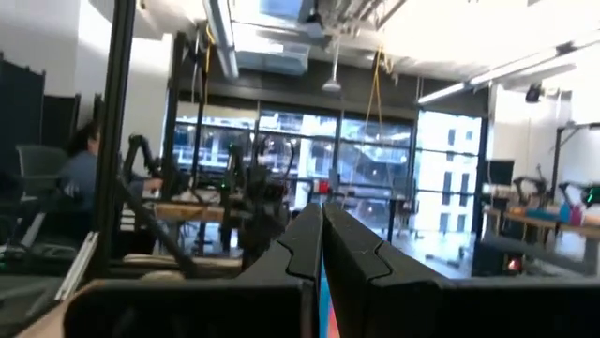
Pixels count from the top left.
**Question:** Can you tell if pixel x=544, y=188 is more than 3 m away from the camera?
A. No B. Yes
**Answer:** B.

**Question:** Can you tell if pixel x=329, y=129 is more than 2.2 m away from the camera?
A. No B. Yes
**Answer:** B.

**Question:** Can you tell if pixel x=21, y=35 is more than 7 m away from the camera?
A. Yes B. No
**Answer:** B.

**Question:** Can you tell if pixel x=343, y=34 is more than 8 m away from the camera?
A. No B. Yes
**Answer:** A.

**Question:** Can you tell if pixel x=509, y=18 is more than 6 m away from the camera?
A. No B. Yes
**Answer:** A.

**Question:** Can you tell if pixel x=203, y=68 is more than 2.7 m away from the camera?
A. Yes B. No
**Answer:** A.

